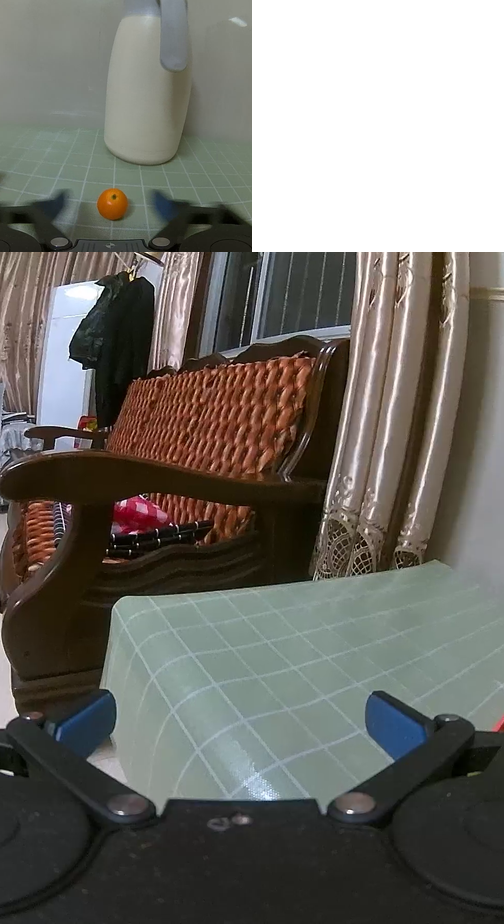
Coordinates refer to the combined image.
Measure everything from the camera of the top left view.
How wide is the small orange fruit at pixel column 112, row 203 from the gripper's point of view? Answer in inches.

1.2 inches

